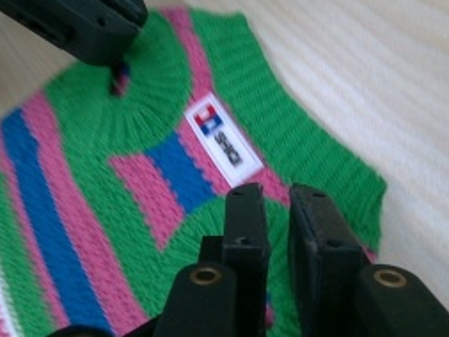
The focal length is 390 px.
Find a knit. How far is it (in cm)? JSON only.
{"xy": [36, 238], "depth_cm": 15.7}
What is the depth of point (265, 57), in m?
0.159
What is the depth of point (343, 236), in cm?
7.6
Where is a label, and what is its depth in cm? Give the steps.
Position in the image: (224, 142)
Edges: (206, 151), (238, 129)
Apparent size = √((238 − 206)² + (151 − 129)²) = 39 px
True size ≈ 1.5 cm
Depth = focal length × true size / apparent size = 390 × 1.5 / 39 = 15.0 cm
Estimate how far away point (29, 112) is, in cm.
17.8
